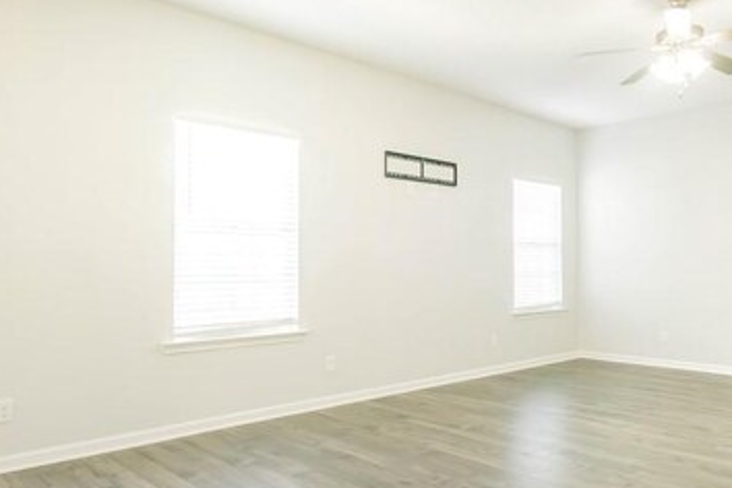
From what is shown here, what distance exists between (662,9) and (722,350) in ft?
12.8

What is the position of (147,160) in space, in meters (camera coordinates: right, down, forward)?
(-1.40, -0.55, 4.13)

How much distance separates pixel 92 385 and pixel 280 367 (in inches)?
50.8

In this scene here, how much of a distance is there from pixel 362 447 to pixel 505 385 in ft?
7.43

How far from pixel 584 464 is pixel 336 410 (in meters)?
2.15

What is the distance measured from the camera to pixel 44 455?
3659 millimetres

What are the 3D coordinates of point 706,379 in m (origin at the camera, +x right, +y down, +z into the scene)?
(3.56, 1.41, 5.50)

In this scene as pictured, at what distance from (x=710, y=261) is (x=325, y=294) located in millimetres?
4285

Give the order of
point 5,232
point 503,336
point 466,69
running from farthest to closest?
point 503,336 > point 466,69 > point 5,232

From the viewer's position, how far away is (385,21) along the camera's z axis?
431 cm

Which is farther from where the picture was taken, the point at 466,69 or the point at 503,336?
the point at 503,336

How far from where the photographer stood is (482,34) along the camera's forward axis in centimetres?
442

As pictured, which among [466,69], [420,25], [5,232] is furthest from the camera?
[466,69]

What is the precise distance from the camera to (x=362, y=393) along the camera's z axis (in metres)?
5.07

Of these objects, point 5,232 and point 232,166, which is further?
point 232,166

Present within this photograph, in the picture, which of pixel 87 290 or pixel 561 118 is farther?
pixel 561 118

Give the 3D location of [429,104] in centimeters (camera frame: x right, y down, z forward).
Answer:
(66, -137, 570)

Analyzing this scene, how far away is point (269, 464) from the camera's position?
3.45m

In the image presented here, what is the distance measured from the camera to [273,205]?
15.3 ft

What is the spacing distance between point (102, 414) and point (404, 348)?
2.52m

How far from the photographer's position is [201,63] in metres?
4.37

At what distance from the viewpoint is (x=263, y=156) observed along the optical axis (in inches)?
182

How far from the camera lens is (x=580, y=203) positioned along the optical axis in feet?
24.0
